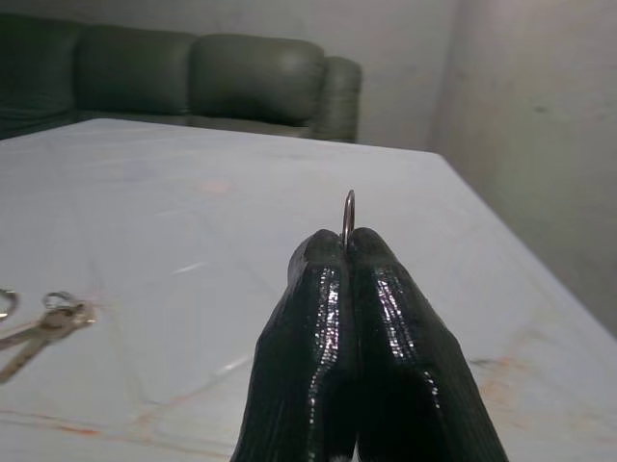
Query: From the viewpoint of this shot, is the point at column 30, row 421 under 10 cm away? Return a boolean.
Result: false
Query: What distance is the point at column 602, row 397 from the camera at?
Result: 22.4 cm
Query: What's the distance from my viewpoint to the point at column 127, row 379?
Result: 20.9 cm
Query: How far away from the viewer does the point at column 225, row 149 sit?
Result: 80.0 cm
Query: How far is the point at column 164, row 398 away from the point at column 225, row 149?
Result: 65.6 cm
